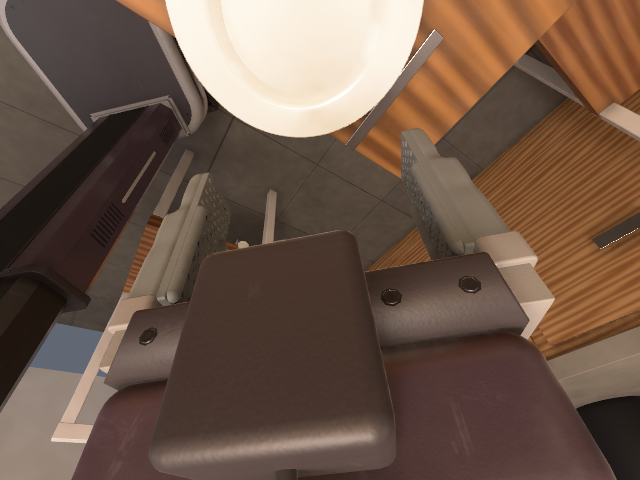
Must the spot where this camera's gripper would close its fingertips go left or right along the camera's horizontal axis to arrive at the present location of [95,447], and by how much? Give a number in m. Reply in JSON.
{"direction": "left", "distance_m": 0.038}

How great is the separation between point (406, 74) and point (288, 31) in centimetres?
16.1

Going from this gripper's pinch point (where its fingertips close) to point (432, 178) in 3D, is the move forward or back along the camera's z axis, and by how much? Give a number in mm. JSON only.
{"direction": "back", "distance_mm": 43}

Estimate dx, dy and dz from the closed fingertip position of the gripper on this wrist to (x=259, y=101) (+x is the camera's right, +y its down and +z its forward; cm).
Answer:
(-7.5, -15.1, 24.1)

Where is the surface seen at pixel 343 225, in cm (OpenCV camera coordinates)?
(13.0, -8.0, 164.6)

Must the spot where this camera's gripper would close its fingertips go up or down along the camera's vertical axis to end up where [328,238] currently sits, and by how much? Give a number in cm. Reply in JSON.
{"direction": "down", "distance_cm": 3.3}

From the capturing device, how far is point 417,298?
0.222 feet

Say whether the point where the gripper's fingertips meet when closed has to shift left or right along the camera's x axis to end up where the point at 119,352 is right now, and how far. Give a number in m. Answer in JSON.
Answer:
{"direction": "left", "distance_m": 0.043}

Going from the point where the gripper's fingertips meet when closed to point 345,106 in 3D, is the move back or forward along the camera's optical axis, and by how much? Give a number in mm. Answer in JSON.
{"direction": "forward", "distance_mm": 251}

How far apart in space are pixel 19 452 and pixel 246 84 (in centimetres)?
349.7

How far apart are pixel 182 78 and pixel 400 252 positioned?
1.332 m

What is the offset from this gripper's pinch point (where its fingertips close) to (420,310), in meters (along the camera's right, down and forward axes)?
(0.028, 0.049, -0.089)

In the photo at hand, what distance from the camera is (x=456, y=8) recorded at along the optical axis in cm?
35.1

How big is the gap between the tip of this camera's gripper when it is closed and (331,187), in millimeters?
1325

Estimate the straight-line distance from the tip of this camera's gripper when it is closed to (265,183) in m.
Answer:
1.312

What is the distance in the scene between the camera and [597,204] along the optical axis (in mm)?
981

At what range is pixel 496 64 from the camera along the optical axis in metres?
0.397

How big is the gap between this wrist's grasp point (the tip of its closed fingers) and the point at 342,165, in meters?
1.264

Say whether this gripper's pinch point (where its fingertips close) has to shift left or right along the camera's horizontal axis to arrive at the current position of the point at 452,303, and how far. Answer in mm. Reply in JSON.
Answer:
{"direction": "right", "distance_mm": 35}

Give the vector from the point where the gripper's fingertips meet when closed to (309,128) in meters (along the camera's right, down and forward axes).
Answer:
(-0.009, -0.125, 0.269)
